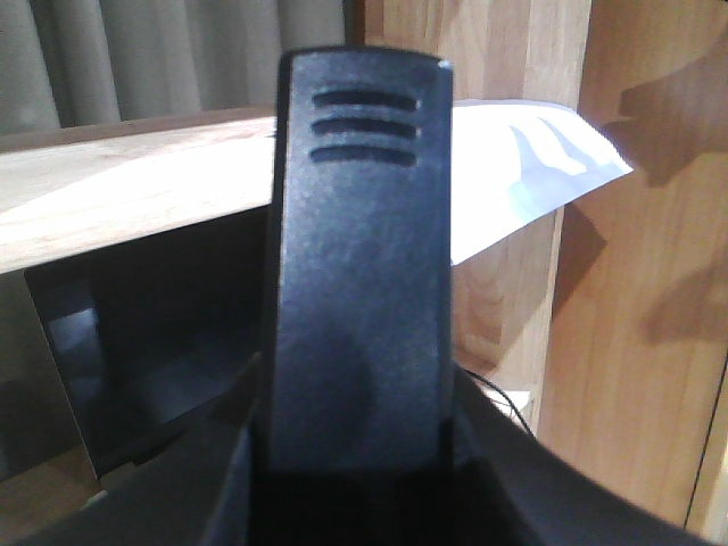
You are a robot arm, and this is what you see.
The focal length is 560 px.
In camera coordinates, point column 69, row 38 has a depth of 24 in.
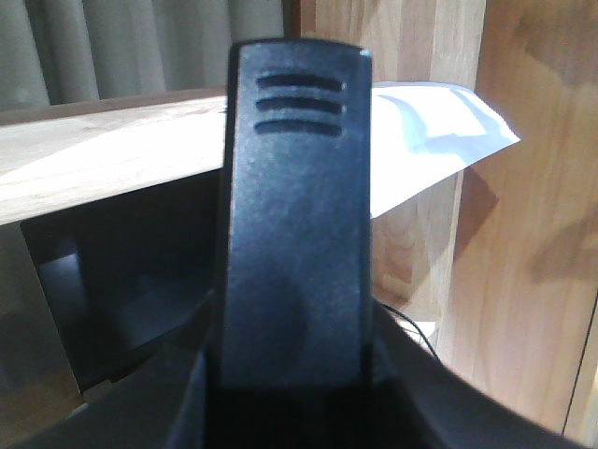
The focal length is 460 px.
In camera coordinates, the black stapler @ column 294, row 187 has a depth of 4 in.
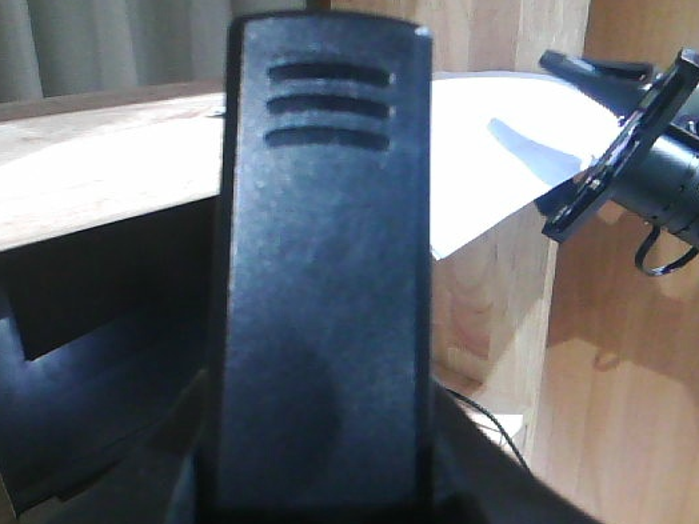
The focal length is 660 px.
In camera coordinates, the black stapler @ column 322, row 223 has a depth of 4 in.
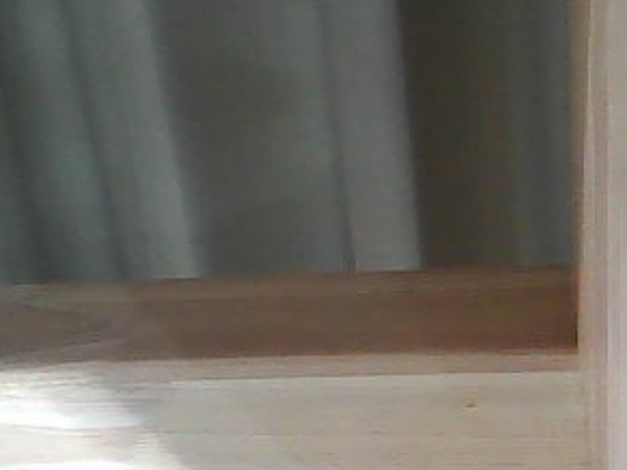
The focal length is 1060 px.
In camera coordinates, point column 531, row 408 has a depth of 13 in.
